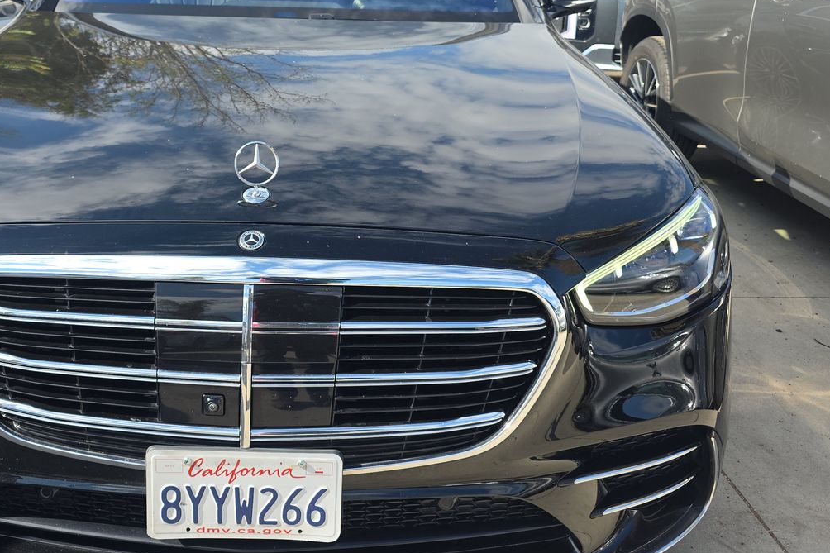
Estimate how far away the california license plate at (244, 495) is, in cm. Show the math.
Opposite edges: (145, 492), (341, 496)
True size ≈ 31.0 cm
Size in pixels = √((341 − 145)² + (496 − 492)²) = 196 px
Focal length ≈ 880 px
Distance from the camera = focal length × true size ÷ size in pixels = 880 × 31.0 ÷ 196 = 139.2 cm
